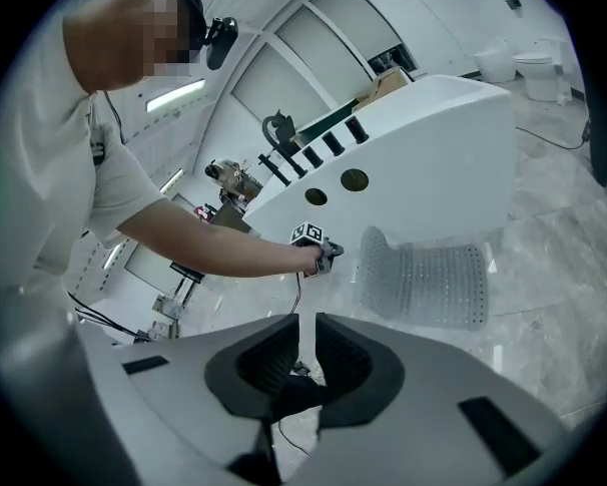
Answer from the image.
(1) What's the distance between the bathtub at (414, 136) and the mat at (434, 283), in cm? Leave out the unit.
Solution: 57.0
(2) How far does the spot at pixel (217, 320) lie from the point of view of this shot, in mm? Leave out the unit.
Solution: 1759
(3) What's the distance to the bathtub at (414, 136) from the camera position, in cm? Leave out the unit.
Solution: 32.4
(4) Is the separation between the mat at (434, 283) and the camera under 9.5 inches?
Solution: no
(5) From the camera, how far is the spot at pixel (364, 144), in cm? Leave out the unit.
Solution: 41.1
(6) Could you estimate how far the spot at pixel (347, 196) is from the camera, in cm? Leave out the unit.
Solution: 61.4
